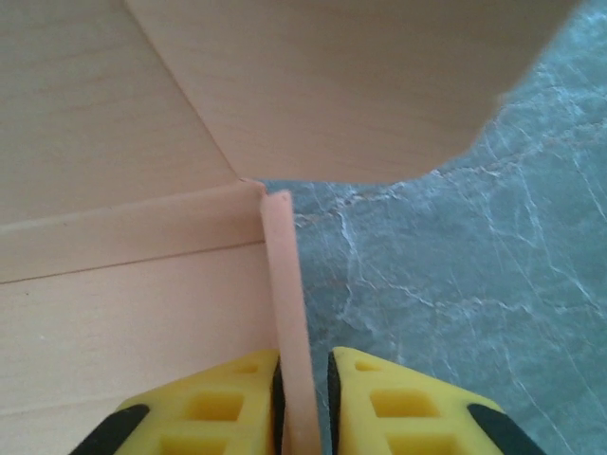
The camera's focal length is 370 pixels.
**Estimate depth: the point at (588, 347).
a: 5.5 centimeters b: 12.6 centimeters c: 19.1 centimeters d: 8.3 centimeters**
b

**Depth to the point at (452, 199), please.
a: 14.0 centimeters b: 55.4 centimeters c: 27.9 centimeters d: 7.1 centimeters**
a

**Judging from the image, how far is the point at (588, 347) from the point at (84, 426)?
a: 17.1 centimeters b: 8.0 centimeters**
a

